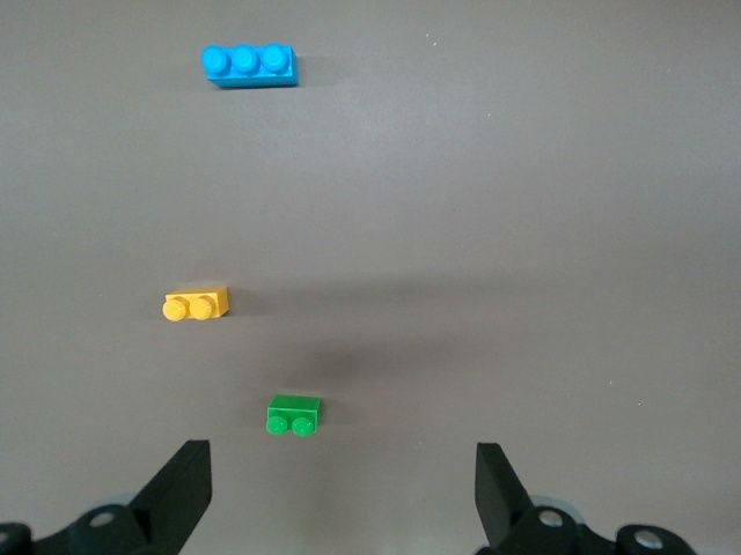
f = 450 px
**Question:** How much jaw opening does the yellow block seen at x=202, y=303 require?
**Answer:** around 0.035 m

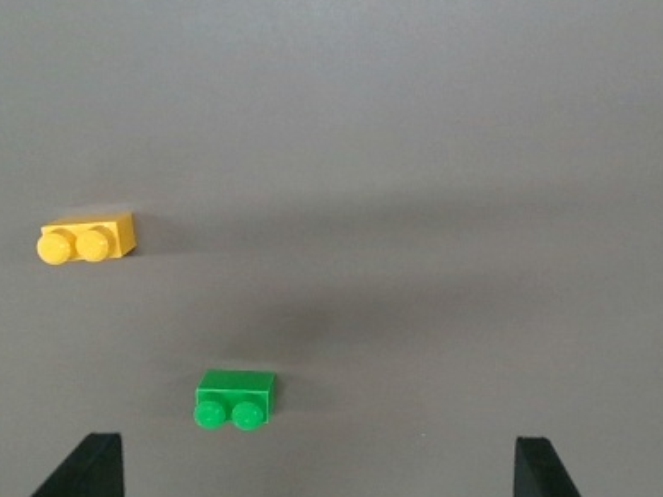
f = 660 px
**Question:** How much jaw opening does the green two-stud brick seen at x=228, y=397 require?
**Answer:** around 0.064 m

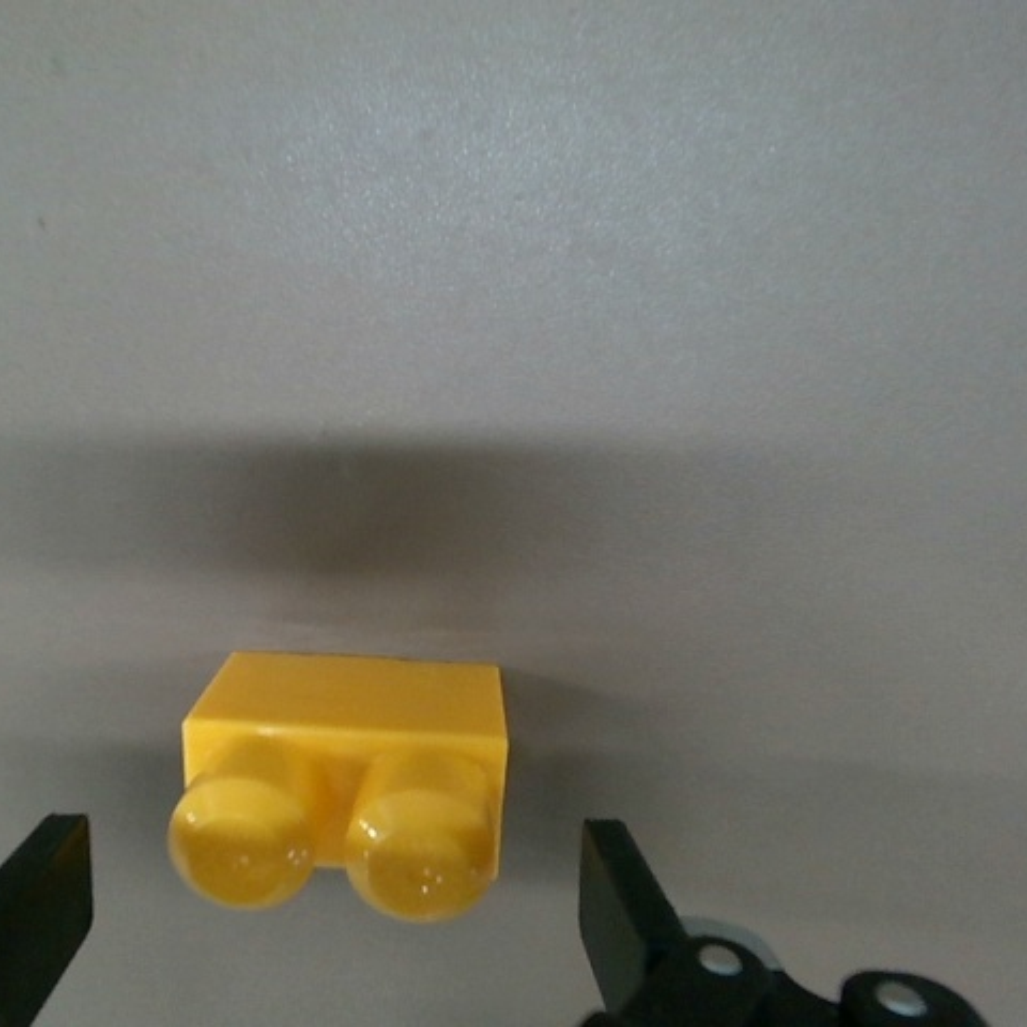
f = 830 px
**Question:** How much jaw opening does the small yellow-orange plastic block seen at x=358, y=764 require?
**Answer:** around 0.059 m

